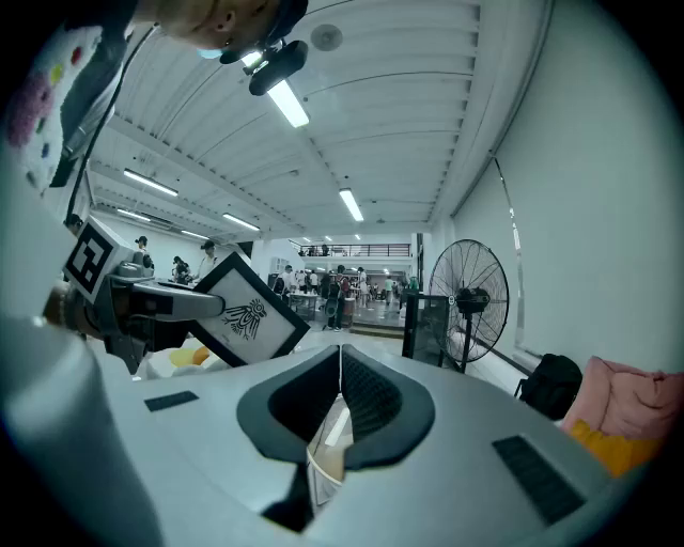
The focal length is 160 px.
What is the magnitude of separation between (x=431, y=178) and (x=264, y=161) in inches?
104.01

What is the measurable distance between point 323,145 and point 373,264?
3970 mm

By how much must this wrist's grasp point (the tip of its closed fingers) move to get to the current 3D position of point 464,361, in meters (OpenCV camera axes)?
(0.816, 0.566, 0.728)

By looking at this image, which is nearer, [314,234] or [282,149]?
[282,149]

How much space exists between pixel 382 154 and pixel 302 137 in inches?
41.46

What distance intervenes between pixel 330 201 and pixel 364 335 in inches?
118.20

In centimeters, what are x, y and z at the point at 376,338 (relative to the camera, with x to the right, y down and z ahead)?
(73.8, 149.9, 327.8)

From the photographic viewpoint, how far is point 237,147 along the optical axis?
5.616ft

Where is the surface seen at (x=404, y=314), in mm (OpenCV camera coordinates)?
(1522, 1132, 3741)

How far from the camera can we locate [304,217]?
4.114 metres

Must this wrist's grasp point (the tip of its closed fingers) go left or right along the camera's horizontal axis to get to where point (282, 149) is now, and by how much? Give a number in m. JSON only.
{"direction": "left", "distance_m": 0.808}

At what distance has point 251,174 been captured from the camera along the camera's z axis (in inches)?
92.11

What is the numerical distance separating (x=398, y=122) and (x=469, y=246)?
61.63 inches

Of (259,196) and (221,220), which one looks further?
(221,220)

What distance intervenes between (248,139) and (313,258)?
3.913 metres

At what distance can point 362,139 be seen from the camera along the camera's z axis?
1676mm

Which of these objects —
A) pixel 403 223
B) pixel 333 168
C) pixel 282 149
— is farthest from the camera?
pixel 403 223

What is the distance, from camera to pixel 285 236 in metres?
4.799

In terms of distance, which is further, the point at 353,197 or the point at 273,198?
the point at 273,198

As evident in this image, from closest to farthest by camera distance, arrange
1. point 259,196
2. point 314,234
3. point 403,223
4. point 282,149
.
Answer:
1. point 282,149
2. point 259,196
3. point 403,223
4. point 314,234

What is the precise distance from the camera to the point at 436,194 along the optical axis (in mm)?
2638

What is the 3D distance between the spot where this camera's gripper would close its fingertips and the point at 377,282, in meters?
5.392

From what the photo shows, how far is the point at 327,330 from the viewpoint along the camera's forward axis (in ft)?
11.915

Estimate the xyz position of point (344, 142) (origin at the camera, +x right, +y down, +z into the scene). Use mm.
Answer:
(29, -1603, 1753)

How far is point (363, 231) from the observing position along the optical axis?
4.295 m

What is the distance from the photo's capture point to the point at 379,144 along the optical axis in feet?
5.685

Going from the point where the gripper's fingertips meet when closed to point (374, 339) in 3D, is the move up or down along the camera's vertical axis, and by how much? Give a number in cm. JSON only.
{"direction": "down", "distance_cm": 143.1}
